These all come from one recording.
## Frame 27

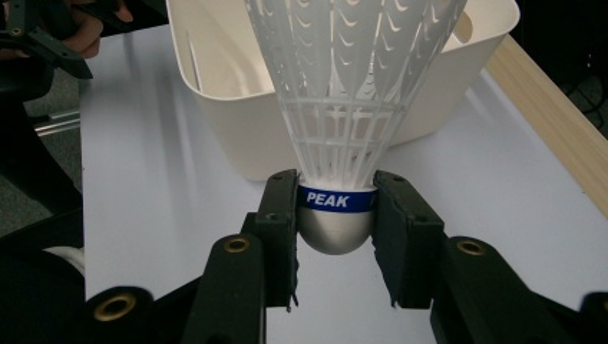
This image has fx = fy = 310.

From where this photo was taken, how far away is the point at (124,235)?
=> 0.310 metres.
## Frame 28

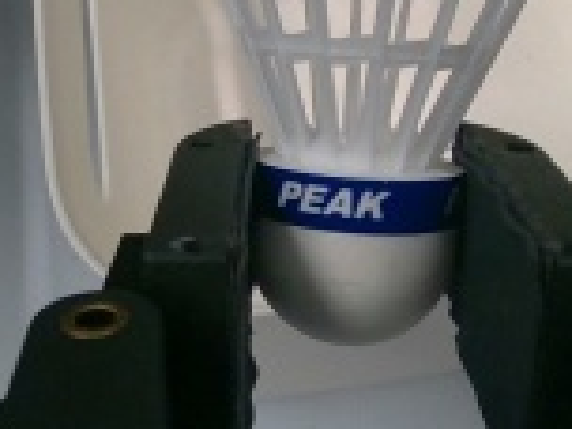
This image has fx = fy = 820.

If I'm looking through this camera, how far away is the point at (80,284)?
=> 0.312 metres.
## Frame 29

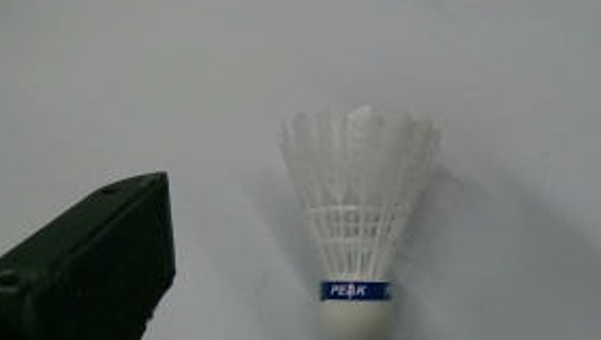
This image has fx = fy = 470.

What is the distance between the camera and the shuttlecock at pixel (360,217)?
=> 0.157 metres.
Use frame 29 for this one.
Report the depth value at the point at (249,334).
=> 0.179 metres.
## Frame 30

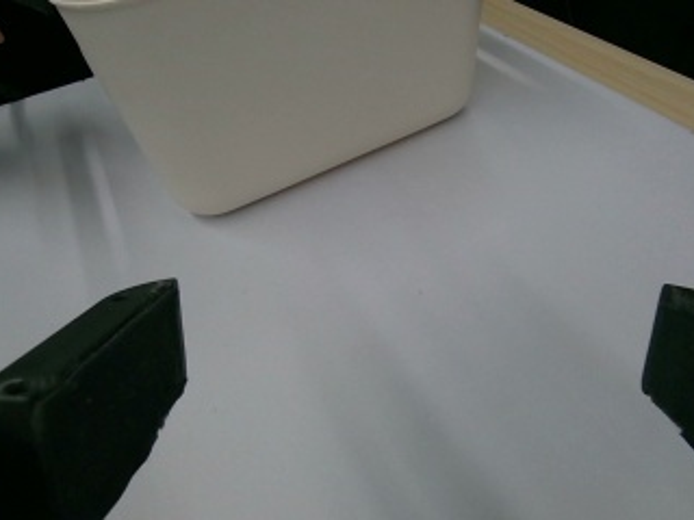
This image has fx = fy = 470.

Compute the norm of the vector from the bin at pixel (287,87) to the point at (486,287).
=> 0.164 metres.
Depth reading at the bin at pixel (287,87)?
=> 0.278 metres.
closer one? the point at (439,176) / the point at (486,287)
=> The point at (486,287).
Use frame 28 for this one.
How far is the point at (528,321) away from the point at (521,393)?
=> 0.007 metres.
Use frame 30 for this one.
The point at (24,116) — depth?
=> 0.455 metres.
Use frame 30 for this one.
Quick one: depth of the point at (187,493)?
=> 0.216 metres.
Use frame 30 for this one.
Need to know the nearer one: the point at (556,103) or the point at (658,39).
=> The point at (556,103).
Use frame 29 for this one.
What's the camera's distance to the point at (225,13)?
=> 0.273 metres.
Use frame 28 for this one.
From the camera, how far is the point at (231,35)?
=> 0.343 metres.
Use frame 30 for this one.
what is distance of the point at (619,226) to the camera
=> 0.283 metres.
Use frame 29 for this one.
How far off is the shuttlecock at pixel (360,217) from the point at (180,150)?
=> 0.106 metres.
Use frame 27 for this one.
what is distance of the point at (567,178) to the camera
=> 0.339 metres.
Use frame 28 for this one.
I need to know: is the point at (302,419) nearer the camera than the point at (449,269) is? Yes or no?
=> No.
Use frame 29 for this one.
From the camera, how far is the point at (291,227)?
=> 0.197 metres.
